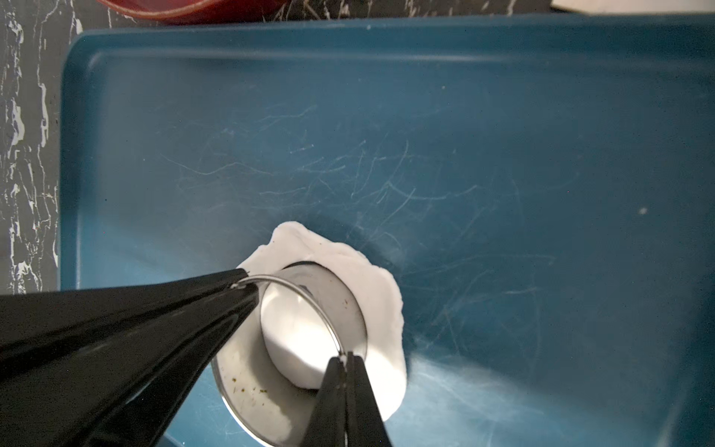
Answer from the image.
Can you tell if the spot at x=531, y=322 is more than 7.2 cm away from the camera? yep
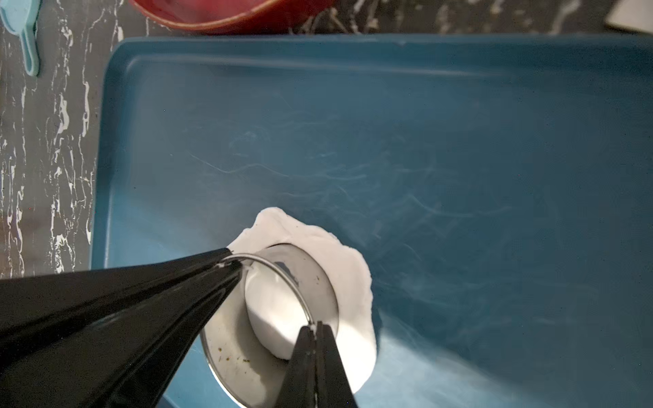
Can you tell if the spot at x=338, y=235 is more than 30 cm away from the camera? nope
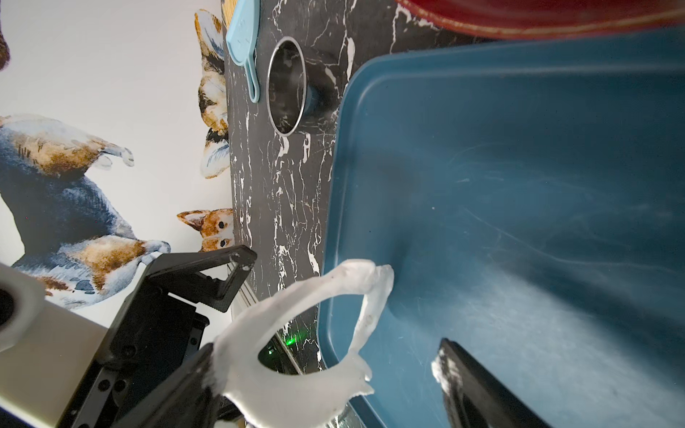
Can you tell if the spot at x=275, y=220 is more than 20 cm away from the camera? yep
